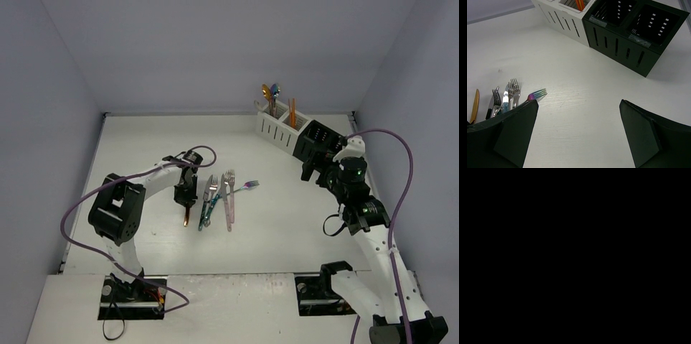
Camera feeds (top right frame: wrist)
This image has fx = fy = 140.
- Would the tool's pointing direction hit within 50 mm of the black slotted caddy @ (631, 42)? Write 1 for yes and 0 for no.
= 0
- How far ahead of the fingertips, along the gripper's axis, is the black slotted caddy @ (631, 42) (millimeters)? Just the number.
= 163
